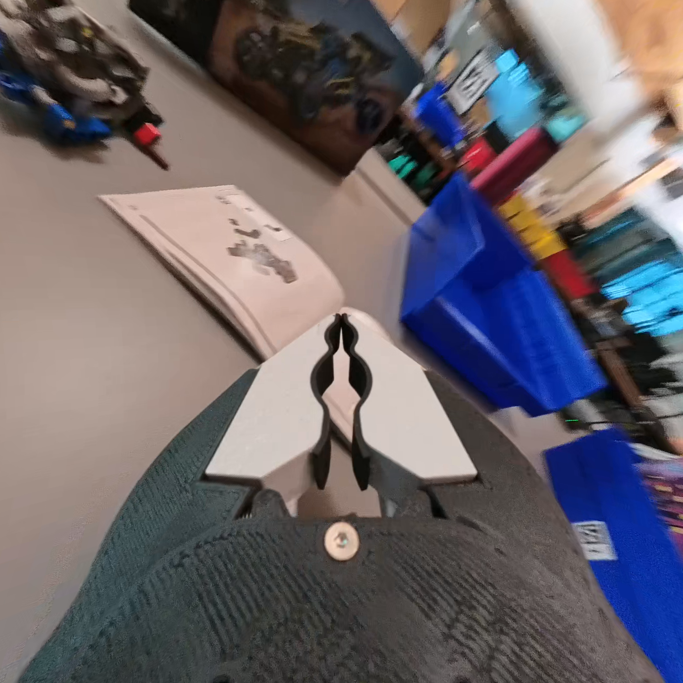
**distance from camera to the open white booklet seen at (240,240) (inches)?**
7.7in.

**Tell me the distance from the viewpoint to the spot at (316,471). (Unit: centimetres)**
7.5cm.

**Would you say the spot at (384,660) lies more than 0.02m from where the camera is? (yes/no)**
Yes.

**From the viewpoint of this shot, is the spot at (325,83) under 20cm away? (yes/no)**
No.

